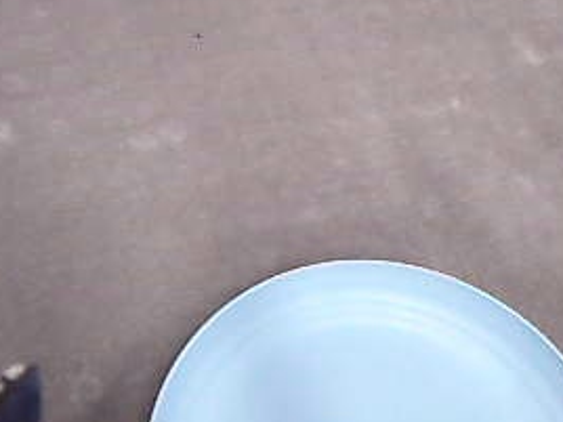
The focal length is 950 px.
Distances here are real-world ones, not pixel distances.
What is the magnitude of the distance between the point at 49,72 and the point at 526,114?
0.918 feet

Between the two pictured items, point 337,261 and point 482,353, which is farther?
point 337,261

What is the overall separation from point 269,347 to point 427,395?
0.076m

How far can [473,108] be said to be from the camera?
570 millimetres

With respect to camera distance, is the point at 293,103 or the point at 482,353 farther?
the point at 293,103

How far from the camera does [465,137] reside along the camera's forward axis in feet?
1.817

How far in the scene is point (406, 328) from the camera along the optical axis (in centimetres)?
45.6

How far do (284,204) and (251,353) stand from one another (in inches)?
3.83

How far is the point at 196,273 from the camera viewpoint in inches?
18.37

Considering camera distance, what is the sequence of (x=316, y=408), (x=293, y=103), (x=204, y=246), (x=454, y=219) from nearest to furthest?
1. (x=316, y=408)
2. (x=204, y=246)
3. (x=454, y=219)
4. (x=293, y=103)

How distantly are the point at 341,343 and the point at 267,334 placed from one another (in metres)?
0.036

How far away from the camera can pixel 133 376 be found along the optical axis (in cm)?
42.7

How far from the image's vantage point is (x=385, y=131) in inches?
21.48

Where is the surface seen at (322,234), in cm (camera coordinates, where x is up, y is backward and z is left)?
(-1.2, -49.3, -2.1)

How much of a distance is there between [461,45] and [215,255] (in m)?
0.234

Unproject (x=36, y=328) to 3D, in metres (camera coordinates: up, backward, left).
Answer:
(-0.053, -0.435, 0.109)

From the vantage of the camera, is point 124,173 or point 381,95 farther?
point 381,95

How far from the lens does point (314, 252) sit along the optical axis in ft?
1.590

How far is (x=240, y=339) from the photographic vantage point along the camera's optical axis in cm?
43.1

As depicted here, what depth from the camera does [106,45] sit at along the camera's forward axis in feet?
1.811

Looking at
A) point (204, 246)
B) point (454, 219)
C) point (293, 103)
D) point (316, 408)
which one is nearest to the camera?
point (316, 408)

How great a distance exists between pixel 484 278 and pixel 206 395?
0.164 m

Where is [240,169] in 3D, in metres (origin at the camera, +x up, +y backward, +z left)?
(0.023, -0.512, 0.022)
